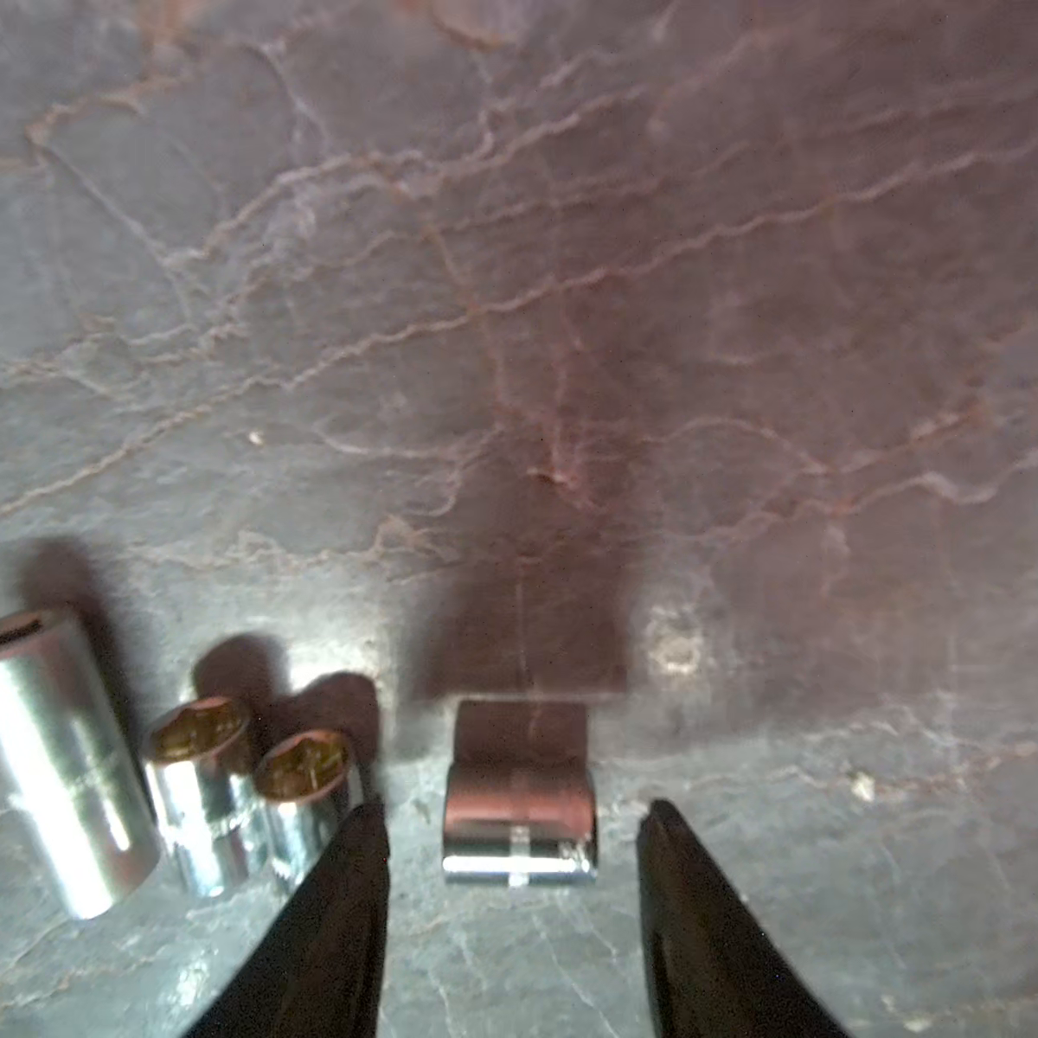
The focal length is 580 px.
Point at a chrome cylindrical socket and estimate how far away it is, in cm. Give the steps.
Location: (22, 664)
Edges: (3, 617), (125, 896)
Span in the image = sqrt((125 - 3)^2 + (896 - 617)^2) = 305 px
Physical span ≈ 4.9 cm
Depth = focal length * physical span / span in the image = 580 * 4.9 / 305 = 9.3 cm
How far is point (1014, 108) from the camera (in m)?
0.076
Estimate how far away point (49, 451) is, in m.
0.091
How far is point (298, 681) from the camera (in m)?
0.103
